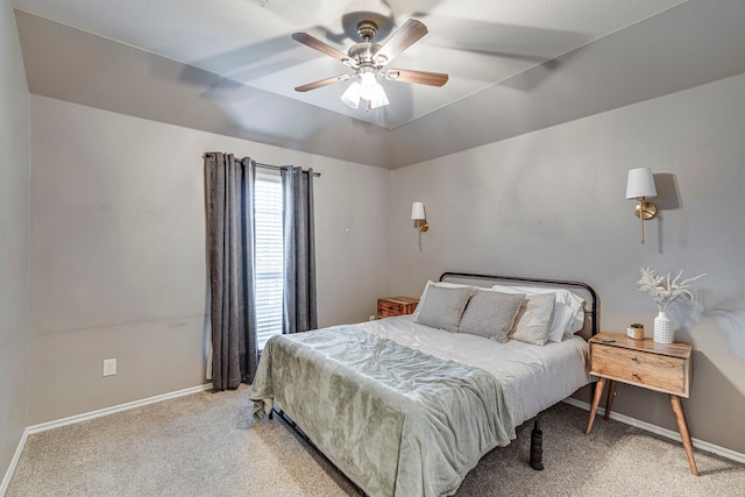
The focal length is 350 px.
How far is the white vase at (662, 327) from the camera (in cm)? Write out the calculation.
Edges: (664, 311), (662, 344)
True size ≈ 22.6 cm
Size in pixels = √((664 − 662)² + (344 − 311)²) = 33 px
Distance = focal length × true size / size in pixels = 350 × 22.6 / 33 = 239.7 cm
